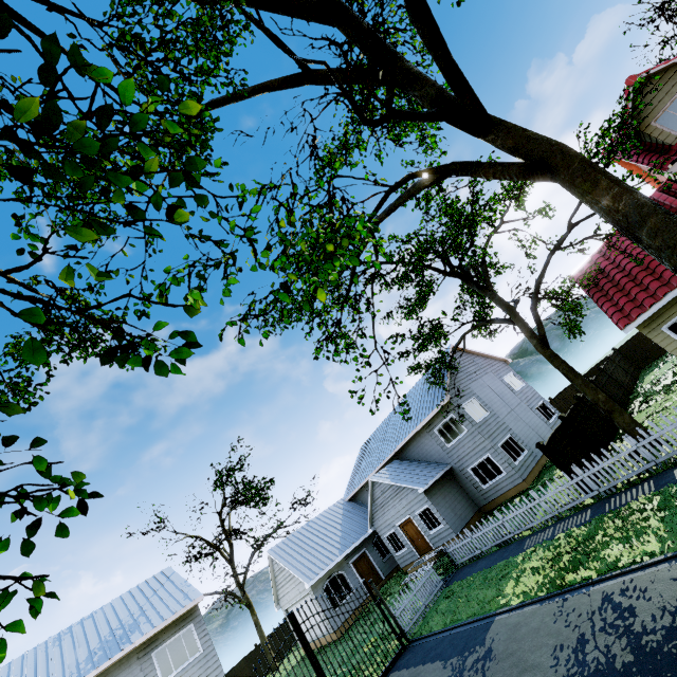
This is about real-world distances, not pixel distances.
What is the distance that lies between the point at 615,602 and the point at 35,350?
10493mm

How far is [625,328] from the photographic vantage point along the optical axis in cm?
1385

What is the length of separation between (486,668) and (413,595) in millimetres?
6587

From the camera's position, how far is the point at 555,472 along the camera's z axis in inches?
686

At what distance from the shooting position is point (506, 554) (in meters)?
13.1

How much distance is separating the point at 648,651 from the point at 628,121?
51.1 feet

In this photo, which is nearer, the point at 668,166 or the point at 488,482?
the point at 668,166

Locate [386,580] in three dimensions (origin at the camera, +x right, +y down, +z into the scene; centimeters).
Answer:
(337, 1693, 2370)

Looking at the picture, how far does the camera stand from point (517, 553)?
12422 mm

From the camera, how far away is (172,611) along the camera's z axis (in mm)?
17625

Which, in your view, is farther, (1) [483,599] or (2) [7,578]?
(1) [483,599]

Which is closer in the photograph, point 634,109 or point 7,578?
point 7,578

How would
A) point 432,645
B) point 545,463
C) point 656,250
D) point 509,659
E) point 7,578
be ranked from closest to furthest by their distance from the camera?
point 7,578 < point 656,250 < point 509,659 < point 432,645 < point 545,463

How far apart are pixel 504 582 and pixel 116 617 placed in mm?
20723

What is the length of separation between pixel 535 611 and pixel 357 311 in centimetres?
1071

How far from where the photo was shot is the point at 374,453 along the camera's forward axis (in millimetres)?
28594

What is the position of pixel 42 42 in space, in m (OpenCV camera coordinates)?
(-1.37, -1.37, 1.57)

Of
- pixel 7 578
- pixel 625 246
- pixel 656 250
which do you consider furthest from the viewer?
pixel 625 246

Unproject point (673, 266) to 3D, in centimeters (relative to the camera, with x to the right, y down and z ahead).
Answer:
(699, -151, 706)

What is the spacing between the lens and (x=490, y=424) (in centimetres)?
2119

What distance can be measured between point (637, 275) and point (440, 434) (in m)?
13.3

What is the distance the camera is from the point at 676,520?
25.1 ft

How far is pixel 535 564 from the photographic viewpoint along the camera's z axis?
10.7m
